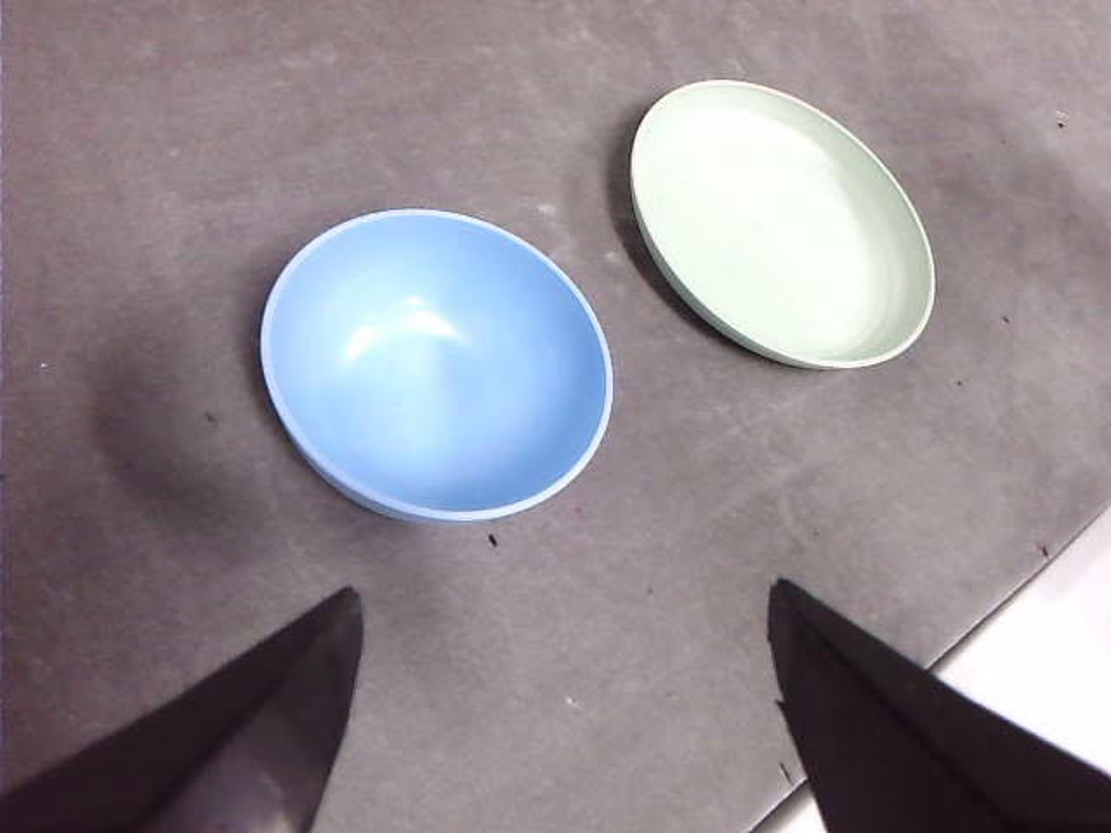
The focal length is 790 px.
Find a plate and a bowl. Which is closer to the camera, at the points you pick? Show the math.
Plate: at (778, 221), depth ≈ 48.5 cm
Bowl: at (436, 361), depth ≈ 35.5 cm
Depths: 35.5 < 48.5
Answer: bowl
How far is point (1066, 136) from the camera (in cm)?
66.8
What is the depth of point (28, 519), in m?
0.279
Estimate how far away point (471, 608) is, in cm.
32.2
